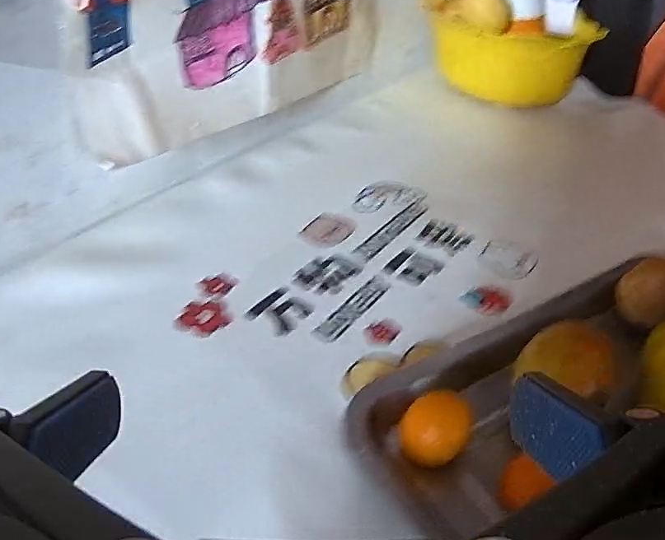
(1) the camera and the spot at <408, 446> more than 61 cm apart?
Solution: No
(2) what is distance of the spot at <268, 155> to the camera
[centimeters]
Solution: It's 53.2 cm away.
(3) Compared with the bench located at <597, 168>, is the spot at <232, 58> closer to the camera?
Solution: Yes
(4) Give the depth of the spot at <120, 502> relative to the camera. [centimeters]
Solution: I'd estimate 25.5 cm.
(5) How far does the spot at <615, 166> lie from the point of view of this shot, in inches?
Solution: 22.0 in, roughly.
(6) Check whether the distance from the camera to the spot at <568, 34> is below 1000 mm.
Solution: Yes
